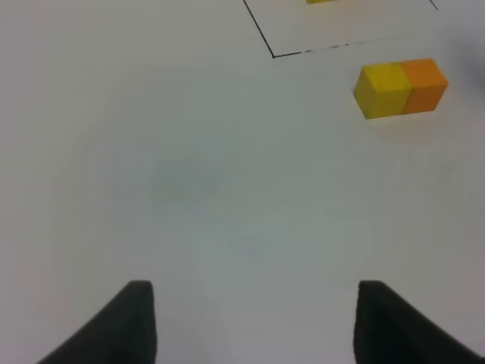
What's the depth to the matte orange cube at column 427, row 79, in inches?
Answer: 18.0 inches
How far apart are the fingertips and the yellow cube at column 383, row 89, in inches?
Answer: 14.7 inches
The matte orange cube at column 427, row 79 - right of the hand or not?
Answer: Yes
